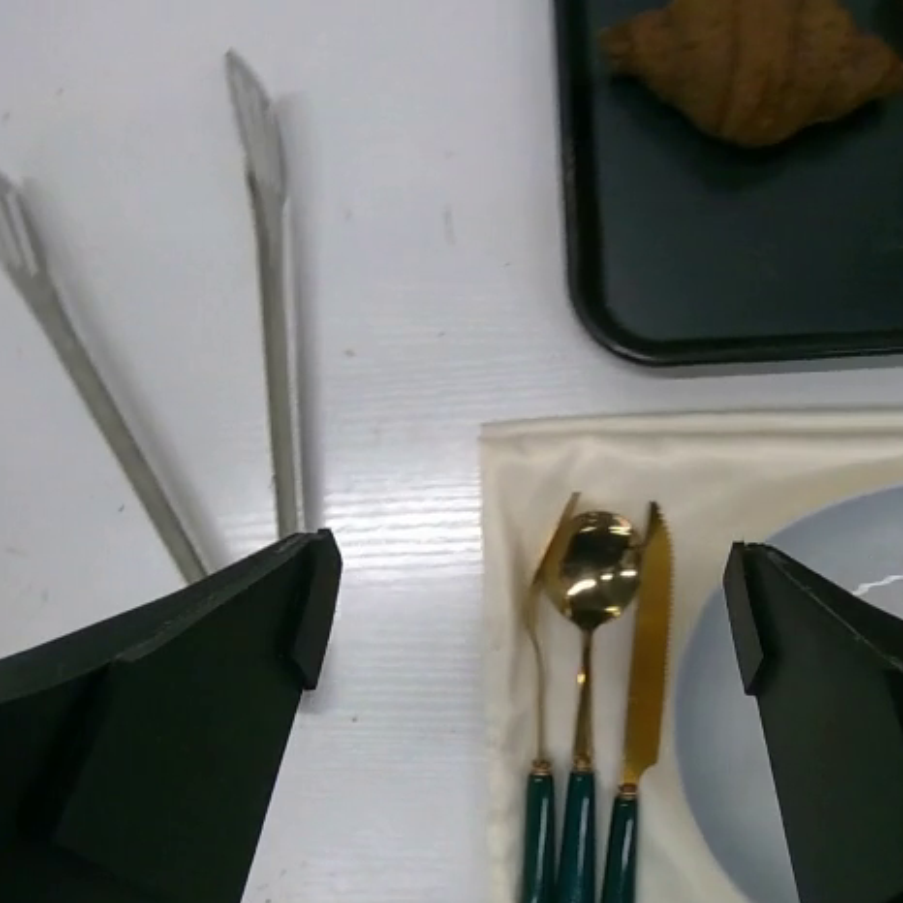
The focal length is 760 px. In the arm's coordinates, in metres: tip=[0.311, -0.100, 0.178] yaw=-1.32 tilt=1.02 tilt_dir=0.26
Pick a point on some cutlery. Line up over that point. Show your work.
Cutlery: pixel (588, 737)
Going straight down, the gripper lands at: (550, 567)
Gap right in the picture ≈ 0.015 m
Gap up in the picture ≈ -0.067 m
Picture right, in the arm's axes = (cos(yaw), sin(yaw)) = (cos(-1.32), sin(-1.32)) = (0.248, -0.969)
Picture up, in the arm's axes = (-sin(yaw), cos(yaw)) = (0.969, 0.248)
Move = gap right × picture right + gap up × picture up = 0.015 × (0.248, -0.969) + (-0.067) × (0.969, 0.248) = (-0.061, -0.031) m
Goal = tip + move = (0.311, -0.100) + (-0.061, -0.031) = (0.250, -0.131) m
Distance to move = √((-0.061)² + (-0.031)²) = 0.068 m
Lined up before the move (within 0.02 m)? 0.068 ≥ 0.02, so no
